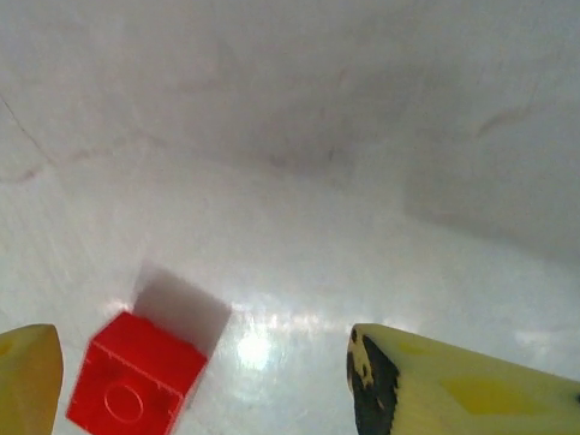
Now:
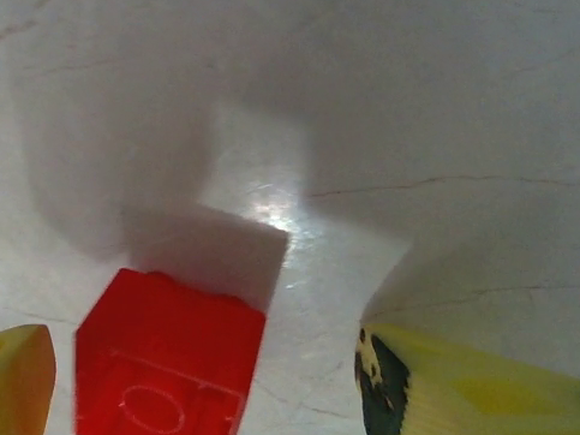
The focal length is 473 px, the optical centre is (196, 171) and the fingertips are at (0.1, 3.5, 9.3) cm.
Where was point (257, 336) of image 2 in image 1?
[199, 368]
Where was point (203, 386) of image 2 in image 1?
[159, 386]
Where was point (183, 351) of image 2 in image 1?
[150, 364]
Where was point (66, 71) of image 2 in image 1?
[121, 185]
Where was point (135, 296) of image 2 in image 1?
[128, 327]
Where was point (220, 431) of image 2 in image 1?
[163, 424]
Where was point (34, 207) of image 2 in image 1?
[75, 258]
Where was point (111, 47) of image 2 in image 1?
[150, 178]
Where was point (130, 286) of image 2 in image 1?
[126, 322]
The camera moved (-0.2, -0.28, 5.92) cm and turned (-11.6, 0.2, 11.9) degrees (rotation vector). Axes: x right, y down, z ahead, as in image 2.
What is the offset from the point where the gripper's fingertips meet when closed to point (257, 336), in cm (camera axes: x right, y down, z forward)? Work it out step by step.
Same point in image 1: (199, 368)
Lens distortion: small
Without the rotation = (199, 368) rotated by (11.6, -0.2, -11.9) degrees = (226, 259)
Disparity in y = 259 - 336 = -77 px
Pixels from centre = 259 - 171 = 88 px
Depth = (focal length * move down - pixels from centre * move ahead) / disparity = (473 * (-0.28) - 88 * 5.92) / (-77) = (-132.44 - 520.96) / (-77) = -653.4 / (-77) = 8.5 cm
Right of the camera = (x - centre x) * depth / focal length = (257 - 196) * 8.5 / 473 = 1.1 cm
Down from the camera = (y - centre y) * depth / focal length = (336 - 171) * 8.5 / 473 = 3.0 cm
Offset = (right, down, depth) - fingertips = (1.1, 3.0, 8.5) - (0.1, 3.5, 9.3) = (1.0, -0.5, -0.8) cm
Between the fingers? yes
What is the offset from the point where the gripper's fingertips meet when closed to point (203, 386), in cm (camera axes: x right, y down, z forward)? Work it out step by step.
Same point in image 1: (159, 386)
Lens distortion: small
Without the rotation = (159, 386) rotated by (11.6, -0.2, -11.9) degrees = (192, 282)
Disparity in y = 282 - 386 = -104 px
Pixels from centre = 282 - 171 = 111 px
Depth = (focal length * move down - pixels from centre * move ahead) / disparity = (473 * (-0.28) - 111 * 5.92) / (-104) = (-132.44 - 657.12) / (-104) = -789.56 / (-104) = 7.6 cm
Right of the camera = (x - centre x) * depth / focal length = (203 - 196) * 7.6 / 473 = 0.1 cm
Down from the camera = (y - centre y) * depth / focal length = (386 - 171) * 7.6 / 473 = 3.5 cm
Offset = (right, down, depth) - fingertips = (0.1, 3.5, 7.6) - (0.1, 3.5, 9.3) = (0.0, 0.0, -1.7) cm
Between the fingers? yes
